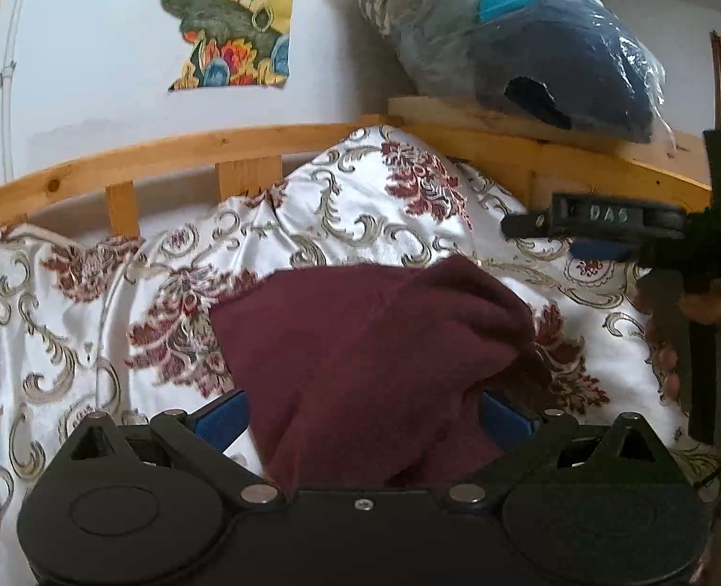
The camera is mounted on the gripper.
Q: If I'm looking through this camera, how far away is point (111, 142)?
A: It's roughly 435 millimeters from the lens.
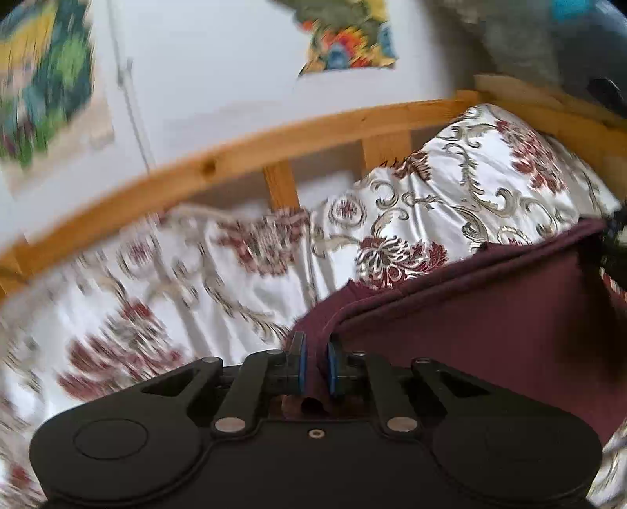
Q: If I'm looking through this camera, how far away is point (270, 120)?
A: It's roughly 473 millimeters from the lens.
